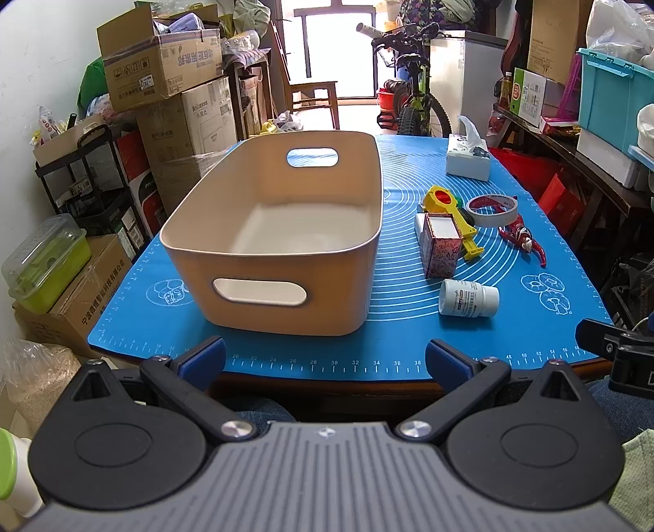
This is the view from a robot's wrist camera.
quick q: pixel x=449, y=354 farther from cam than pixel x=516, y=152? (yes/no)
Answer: no
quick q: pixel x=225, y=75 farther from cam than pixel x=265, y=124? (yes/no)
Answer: no
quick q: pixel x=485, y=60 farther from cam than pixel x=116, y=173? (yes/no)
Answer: yes
